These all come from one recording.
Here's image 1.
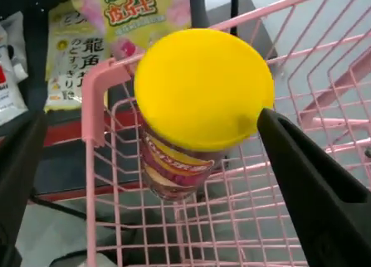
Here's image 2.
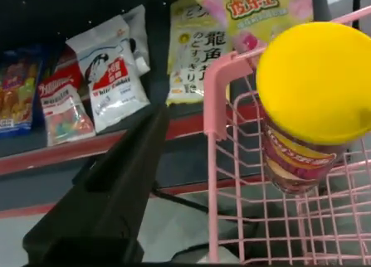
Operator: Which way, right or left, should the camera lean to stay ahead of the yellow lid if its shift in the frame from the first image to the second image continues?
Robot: right
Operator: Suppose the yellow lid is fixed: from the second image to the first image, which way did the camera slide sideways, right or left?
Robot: right
